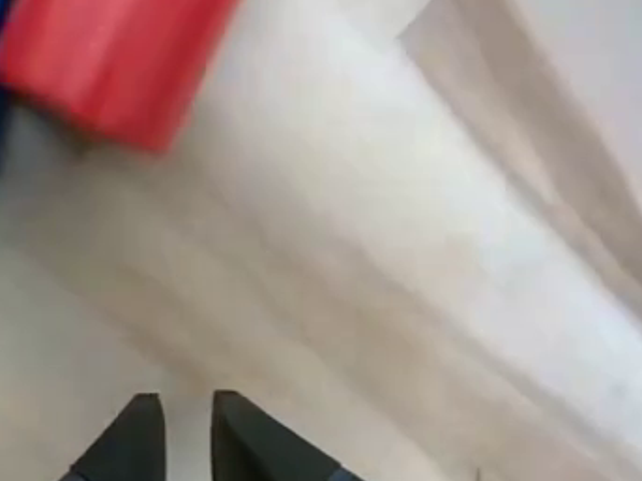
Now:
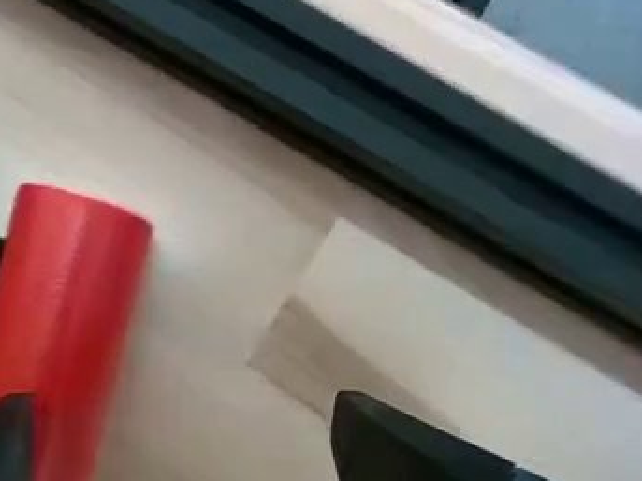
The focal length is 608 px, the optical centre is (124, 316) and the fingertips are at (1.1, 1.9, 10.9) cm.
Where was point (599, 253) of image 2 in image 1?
out of view
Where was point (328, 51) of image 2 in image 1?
out of view
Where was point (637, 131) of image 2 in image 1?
out of view
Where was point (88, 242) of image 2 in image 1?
out of view
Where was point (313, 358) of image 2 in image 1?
[482, 48]
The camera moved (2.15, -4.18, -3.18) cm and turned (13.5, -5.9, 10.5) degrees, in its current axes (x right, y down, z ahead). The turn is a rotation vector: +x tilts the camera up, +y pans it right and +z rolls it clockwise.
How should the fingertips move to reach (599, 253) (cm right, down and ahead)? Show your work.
Match in image 1: out of view, so can't triangulate
Depth ~ 11.7 cm
Right of the camera ~ 9.3 cm
Down from the camera ~ -1.2 cm
Offset = (right, down, depth) - fingertips = (9.3, -1.2, 11.7) - (1.1, 1.9, 10.9) = (8.2, -3.1, 0.8) cm
Would the fingertips close on that exact spot? no
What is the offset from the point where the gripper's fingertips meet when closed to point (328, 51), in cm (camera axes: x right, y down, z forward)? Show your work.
Match in image 1: out of view, so can't triangulate
Depth ~ 11.8 cm
Right of the camera = (x - centre x) * depth / focal length = (328 - 124) * 11.8 / 608 = 4.0 cm
Down from the camera = (y - centre y) * depth / focal length = (51 - 316) * 11.8 / 608 = -5.1 cm
Offset = (right, down, depth) - fingertips = (4.0, -5.1, 11.8) - (1.1, 1.9, 10.9) = (2.9, -7.0, 0.9) cm
Would the fingertips close on that exact spot? no
